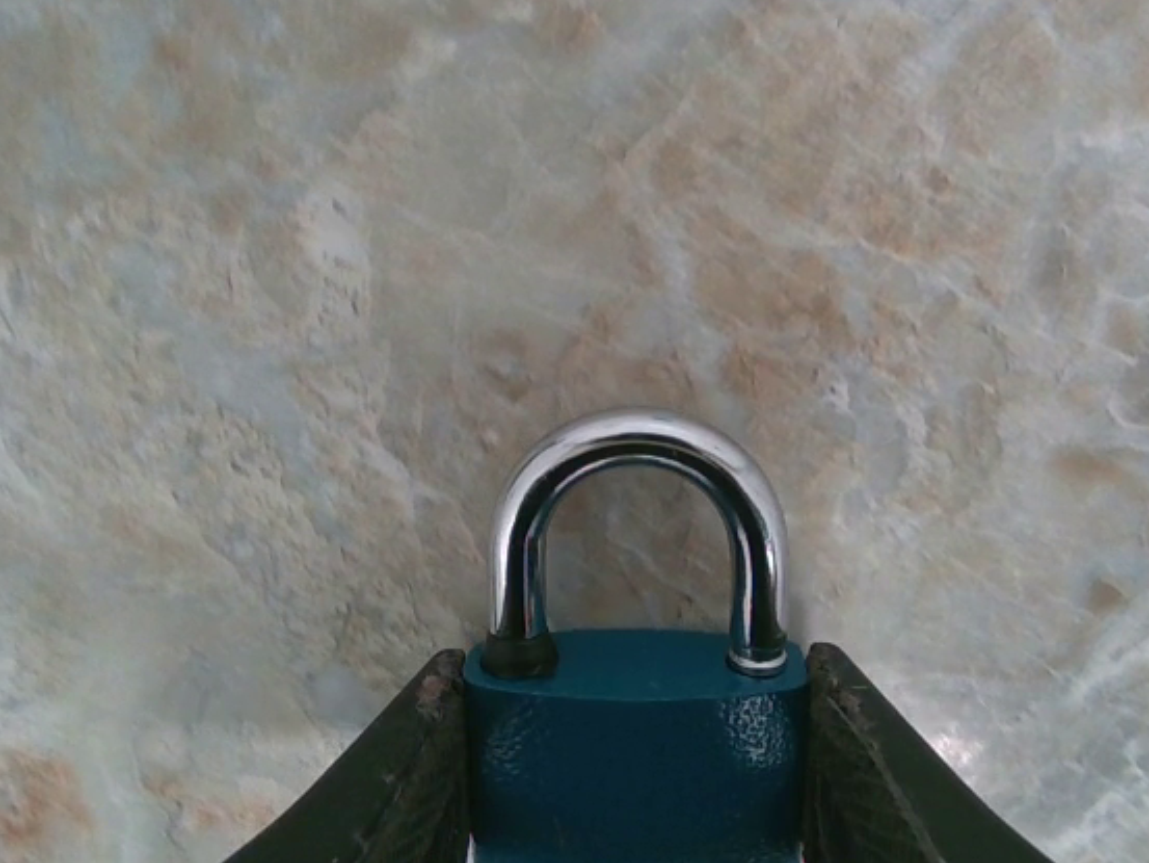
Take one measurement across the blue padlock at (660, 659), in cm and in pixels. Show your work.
Real size ≈ 3.6 cm
Edge pixels: (468, 659), (803, 659)
Size in pixels = 803 − 468 = 335 px
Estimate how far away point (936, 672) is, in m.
0.101
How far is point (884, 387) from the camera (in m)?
0.092
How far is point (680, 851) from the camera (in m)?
0.081
